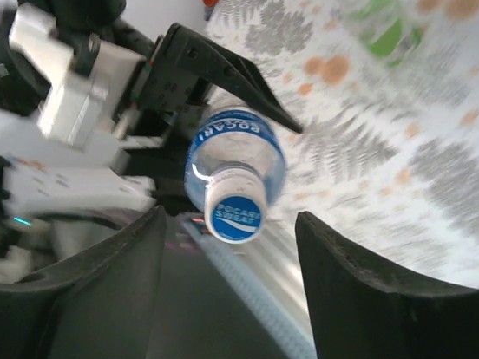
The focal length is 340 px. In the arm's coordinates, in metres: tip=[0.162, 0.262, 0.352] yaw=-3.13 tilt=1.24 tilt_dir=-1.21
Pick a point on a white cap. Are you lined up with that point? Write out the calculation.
White cap: at (234, 211)
Going straight down, the gripper lands at: (248, 217)
Error right in the picture ≈ -0.004 m
Error up in the picture ≈ 0.003 m
Picture right, in the arm's axes = (cos(yaw), sin(yaw)) = (cos(-3.13), sin(-3.13)) = (-1.000, -0.012)
Picture up, in the arm's axes = (-sin(yaw), cos(yaw)) = (0.012, -1.000)
Move = error right × picture right + error up × picture up = -0.004 × (-1.000, -0.012) + 0.003 × (0.012, -1.000) = (0.004, -0.003) m
Target = tip + move = (0.162, 0.262) + (0.004, -0.003) = (0.166, 0.259) m
Length of the move = √(0.004² + (-0.003)²) = 0.005 m
Lined up (within 0.02 m)? 0.005 < 0.02, so yes
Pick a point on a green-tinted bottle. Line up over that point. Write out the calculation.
Green-tinted bottle: at (382, 19)
Going straight down, the gripper lands at: (248, 217)
Error right in the picture ≈ -0.005 m, ignoring height (the point only appears right of the landing spot because of the viewpoint)
Error up in the picture ≈ 0.224 m
Picture right, in the arm's axes = (cos(yaw), sin(yaw)) = (cos(-3.13), sin(-3.13)) = (-1.000, -0.012)
Picture up, in the arm's axes = (-sin(yaw), cos(yaw)) = (0.012, -1.000)
Move = error right × picture right + error up × picture up = -0.005 × (-1.000, -0.012) + 0.224 × (0.012, -1.000) = (0.008, -0.224) m
Target = tip + move = (0.162, 0.262) + (0.008, -0.224) = (0.170, 0.038) m
Length of the move = √(0.008² + (-0.224)²) = 0.224 m
Lined up already (within 0.02 m)? 0.224 ≥ 0.02, so no
